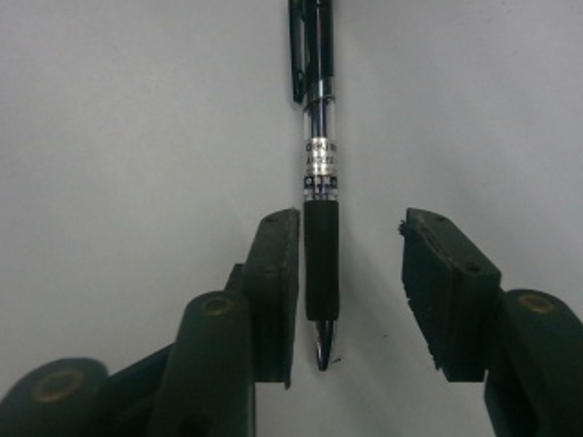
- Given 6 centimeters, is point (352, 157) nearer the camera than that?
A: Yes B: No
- B: No
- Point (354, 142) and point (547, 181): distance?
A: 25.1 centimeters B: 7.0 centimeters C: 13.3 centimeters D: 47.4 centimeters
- B: 7.0 centimeters
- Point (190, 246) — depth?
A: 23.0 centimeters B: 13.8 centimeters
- B: 13.8 centimeters
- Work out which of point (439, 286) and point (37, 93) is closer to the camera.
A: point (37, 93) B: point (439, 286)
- B: point (439, 286)
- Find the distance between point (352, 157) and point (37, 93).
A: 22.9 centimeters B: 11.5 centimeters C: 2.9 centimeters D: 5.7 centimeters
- B: 11.5 centimeters
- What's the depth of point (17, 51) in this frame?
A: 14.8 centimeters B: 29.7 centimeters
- A: 14.8 centimeters
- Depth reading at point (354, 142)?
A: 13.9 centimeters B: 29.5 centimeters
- A: 13.9 centimeters
